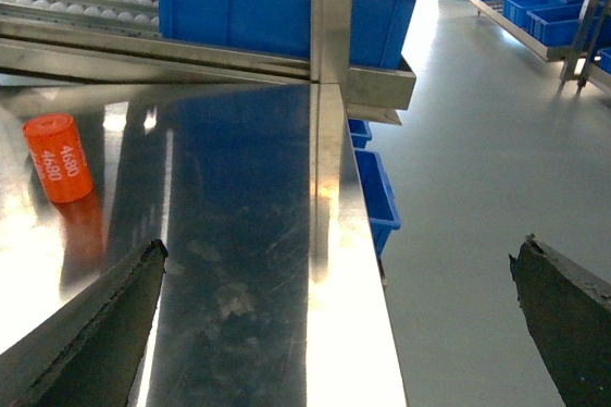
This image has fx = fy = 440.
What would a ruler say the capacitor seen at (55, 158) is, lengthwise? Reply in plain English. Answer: The true length of the capacitor seen at (55, 158), not its pixel size, is 0.09m.
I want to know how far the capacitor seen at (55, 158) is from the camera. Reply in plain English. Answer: The capacitor seen at (55, 158) lies at roughly 0.43m from the camera.
